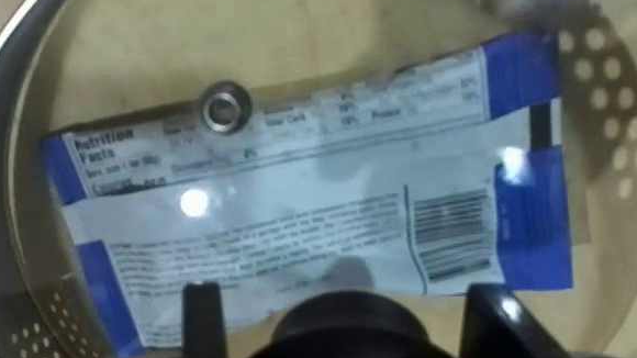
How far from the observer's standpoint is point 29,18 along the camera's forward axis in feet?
0.685

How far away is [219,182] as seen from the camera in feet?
0.717

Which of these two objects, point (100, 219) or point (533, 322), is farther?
point (100, 219)

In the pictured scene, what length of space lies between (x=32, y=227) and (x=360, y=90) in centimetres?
10.3

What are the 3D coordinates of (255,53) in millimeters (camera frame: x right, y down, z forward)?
(-17, -33, 219)

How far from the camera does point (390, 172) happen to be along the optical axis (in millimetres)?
220

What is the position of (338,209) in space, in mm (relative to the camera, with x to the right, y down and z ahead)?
(5, 8, 221)

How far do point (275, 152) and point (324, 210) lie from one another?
0.021m

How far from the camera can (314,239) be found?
0.728 ft

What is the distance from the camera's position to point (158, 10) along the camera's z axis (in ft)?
0.699

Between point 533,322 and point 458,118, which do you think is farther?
point 458,118

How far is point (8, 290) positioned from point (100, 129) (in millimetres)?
59

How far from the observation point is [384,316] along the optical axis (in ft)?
0.534

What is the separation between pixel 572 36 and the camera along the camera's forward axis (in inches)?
8.93

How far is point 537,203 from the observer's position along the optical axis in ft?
0.746

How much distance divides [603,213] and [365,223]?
7.2 cm

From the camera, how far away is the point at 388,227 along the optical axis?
22.3 cm

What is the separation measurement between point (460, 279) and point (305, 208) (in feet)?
0.158

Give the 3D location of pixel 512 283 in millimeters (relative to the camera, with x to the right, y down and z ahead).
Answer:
(53, 30, 233)

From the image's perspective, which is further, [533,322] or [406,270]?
[406,270]

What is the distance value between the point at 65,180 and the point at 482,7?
12.2 centimetres
